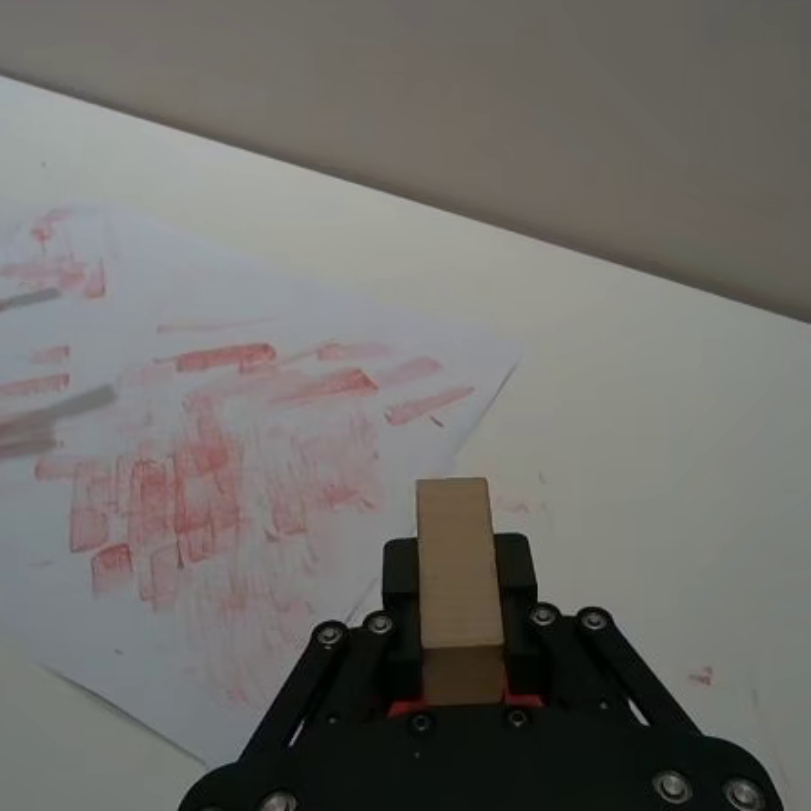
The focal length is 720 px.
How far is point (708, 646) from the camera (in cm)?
22.1
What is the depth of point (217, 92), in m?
0.456
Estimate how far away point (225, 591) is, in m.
0.226
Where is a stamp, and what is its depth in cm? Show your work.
Location: (458, 589)
Edge pixels: (417, 593), (497, 589)
Apparent size = sqrt((497 - 417)^2 + (593 - 589)^2) = 80 px
True size: about 1.7 cm
Distance from the camera = focal length * true size / apparent size = 720 * 1.7 / 80 = 15.3 cm
